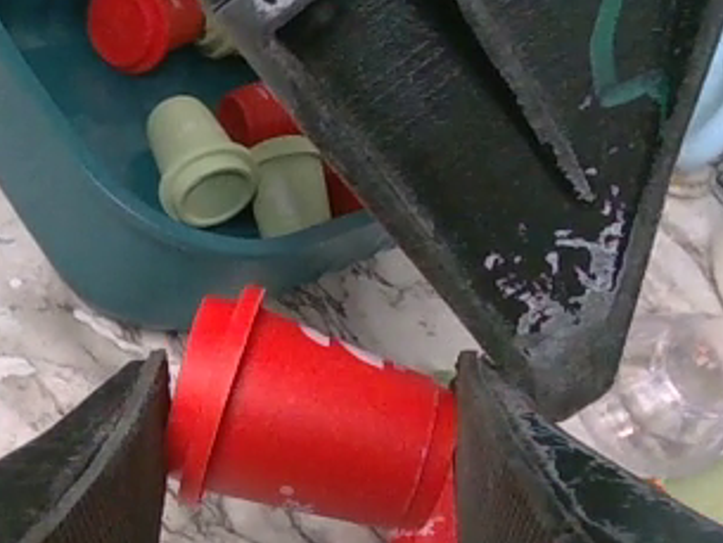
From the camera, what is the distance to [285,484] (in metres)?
0.133

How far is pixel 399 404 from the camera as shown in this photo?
0.453 ft

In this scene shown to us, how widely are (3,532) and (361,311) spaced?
0.283 metres

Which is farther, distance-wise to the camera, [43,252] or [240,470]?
[43,252]

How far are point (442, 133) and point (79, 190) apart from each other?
0.156 metres

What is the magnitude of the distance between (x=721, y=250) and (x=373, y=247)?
25.7 cm

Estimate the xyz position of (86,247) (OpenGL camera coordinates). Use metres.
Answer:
(-0.081, 0.007, -0.271)

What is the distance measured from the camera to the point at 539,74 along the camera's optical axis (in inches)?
4.95

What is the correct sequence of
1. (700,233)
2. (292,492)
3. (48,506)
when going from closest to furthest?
(48,506)
(292,492)
(700,233)

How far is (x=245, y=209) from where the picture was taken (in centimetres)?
35.4

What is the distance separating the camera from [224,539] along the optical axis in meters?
0.279

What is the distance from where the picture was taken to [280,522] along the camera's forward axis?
0.956 ft

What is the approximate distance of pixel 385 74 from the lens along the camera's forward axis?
0.119m

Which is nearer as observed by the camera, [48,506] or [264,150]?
[48,506]

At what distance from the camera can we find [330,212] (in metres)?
0.339

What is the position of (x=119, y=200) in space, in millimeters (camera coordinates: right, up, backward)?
(-64, 19, -244)

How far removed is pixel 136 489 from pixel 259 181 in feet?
0.734

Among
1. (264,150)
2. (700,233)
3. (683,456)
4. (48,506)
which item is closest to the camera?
(48,506)

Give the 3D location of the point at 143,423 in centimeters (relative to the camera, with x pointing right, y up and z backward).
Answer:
(-2.9, -2.0, -12.1)

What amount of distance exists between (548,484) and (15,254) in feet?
0.799

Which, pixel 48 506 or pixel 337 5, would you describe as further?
pixel 337 5

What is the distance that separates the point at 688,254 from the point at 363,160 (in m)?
0.416

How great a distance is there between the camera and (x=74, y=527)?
0.086 metres
